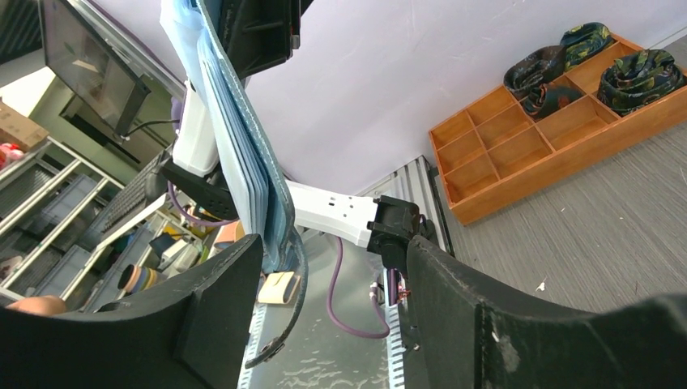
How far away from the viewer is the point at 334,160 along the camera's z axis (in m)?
0.836

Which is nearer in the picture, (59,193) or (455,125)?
(455,125)

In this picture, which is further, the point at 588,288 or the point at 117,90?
the point at 117,90

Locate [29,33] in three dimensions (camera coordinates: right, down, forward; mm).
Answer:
(-3302, -1763, 3706)

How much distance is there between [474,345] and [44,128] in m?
4.625

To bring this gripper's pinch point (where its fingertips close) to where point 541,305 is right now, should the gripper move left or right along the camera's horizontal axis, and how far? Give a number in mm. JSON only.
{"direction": "right", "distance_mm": 46}

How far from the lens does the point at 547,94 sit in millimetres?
542

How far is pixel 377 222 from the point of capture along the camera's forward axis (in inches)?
19.79

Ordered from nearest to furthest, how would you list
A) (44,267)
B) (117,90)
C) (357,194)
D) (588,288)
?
(588,288)
(117,90)
(357,194)
(44,267)

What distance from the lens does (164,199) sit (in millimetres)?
607

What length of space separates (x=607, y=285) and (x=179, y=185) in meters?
0.543

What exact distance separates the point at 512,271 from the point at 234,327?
464mm

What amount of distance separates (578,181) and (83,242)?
421.5cm

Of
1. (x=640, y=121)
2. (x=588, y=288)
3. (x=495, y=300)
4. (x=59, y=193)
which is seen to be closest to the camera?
(x=495, y=300)

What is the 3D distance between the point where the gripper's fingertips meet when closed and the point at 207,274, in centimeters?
6.2

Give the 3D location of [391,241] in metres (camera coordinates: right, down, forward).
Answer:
(0.073, 0.059, 0.491)

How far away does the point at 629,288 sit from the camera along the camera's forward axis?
37.6 cm

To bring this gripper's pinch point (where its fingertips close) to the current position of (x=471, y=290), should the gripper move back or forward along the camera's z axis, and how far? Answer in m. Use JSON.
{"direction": "back", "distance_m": 0.065}

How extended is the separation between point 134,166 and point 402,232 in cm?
463.7

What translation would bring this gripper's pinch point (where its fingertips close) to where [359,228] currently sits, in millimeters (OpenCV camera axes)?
(31, 24, 344)

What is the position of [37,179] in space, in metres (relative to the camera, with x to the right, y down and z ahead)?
(-3.090, -0.199, 3.552)

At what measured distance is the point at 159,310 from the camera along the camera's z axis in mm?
68

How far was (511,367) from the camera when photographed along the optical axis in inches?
2.38

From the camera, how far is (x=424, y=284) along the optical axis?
11.9cm

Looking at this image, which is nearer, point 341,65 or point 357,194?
point 341,65

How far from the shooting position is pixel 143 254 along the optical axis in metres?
3.695

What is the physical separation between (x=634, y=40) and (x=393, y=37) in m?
0.434
